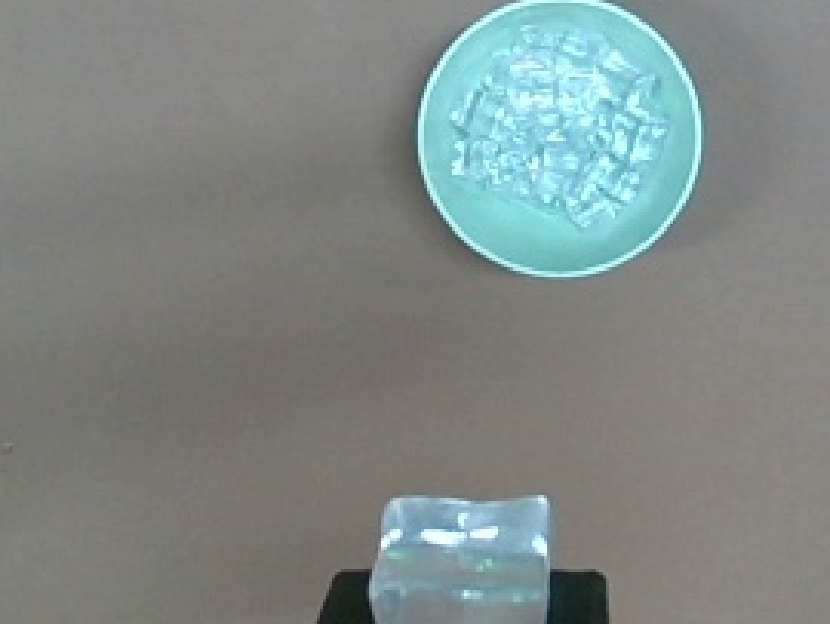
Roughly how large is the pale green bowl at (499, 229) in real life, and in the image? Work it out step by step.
Physical size ≈ 13.6 cm
Edges: (461, 236), (658, 38)
Size in the image = √((658 - 461)² + (236 - 38)²) = 279 px
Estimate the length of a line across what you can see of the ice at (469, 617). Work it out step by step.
Physical size ≈ 2.1 cm
Edges: (376, 617), (545, 617)
Size in the image = 545 - 376 = 169 px
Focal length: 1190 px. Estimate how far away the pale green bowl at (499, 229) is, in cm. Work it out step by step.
Depth = focal length × physical size / size in the image = 1190 × 13.6 / 279 = 58.0 cm
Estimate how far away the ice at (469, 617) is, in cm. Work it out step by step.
Depth = focal length × physical size / size in the image = 1190 × 2.1 / 169 = 14.8 cm
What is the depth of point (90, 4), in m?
0.60
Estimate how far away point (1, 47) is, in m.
0.61
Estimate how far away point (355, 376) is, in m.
0.64
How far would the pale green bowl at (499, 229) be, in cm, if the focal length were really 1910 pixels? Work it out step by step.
Depth = focal length × physical size / size in the image = 1910 × 13.6 / 279 = 93.1 cm
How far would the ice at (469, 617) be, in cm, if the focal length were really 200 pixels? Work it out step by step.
Depth = focal length × physical size / size in the image = 200 × 2.1 / 169 = 2.5 cm
